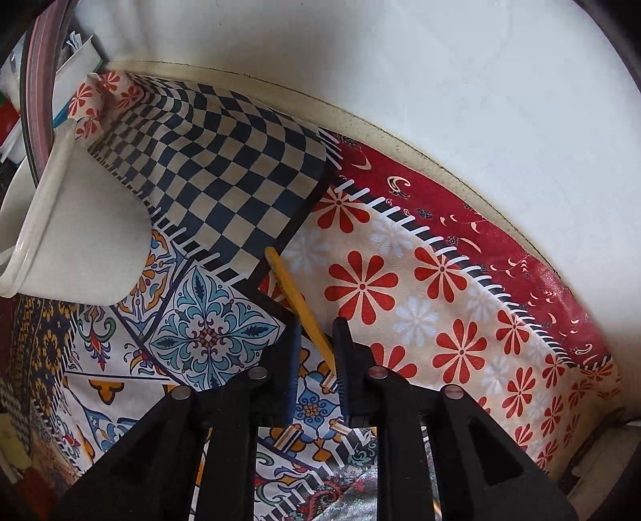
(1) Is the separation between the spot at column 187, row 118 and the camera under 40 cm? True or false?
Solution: true
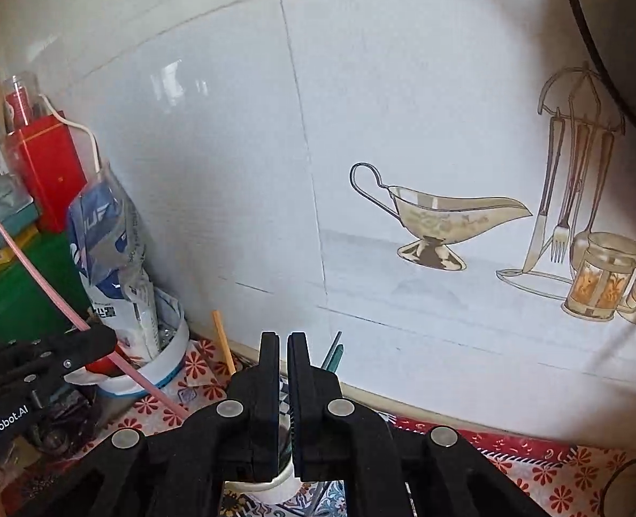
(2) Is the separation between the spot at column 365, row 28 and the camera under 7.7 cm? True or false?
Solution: false
